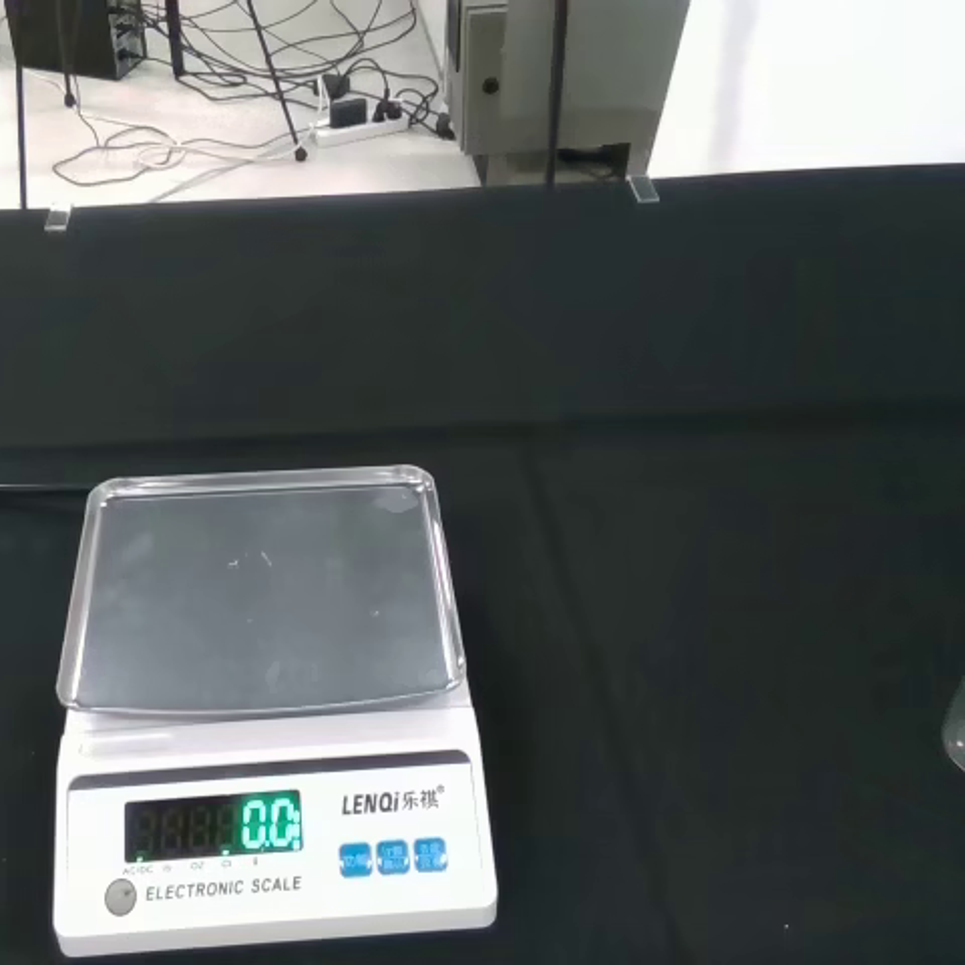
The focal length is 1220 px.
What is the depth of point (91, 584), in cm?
60.8
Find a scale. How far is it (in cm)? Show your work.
Position in the image: (270, 758)
Edges: (68, 720), (467, 691)
Size in pixels = sqrt((467 - 68)^2 + (720 - 691)^2) = 400 px
True size: about 18.3 cm
Distance from the camera = focal length * true size / size in pixels = 1220 * 18.3 / 400 = 55.8 cm
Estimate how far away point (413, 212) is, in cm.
103.4
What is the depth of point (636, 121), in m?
2.50
